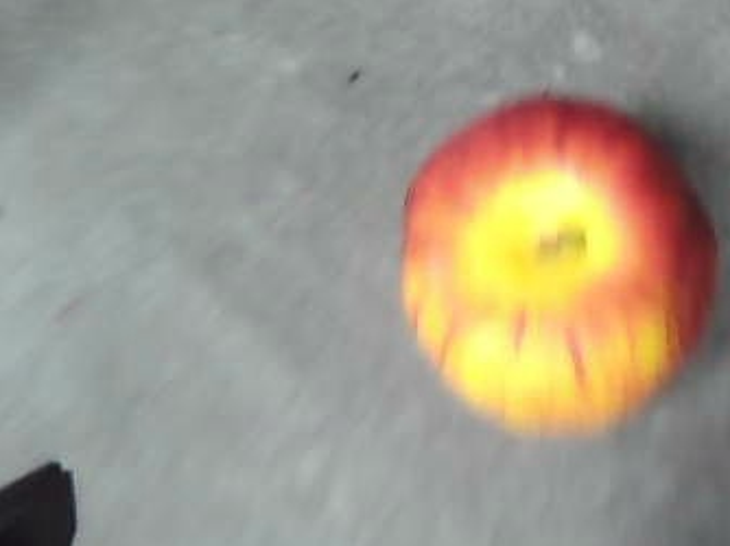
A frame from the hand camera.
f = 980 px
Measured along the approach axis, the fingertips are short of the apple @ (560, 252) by 8.9cm.
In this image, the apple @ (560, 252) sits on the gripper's right.
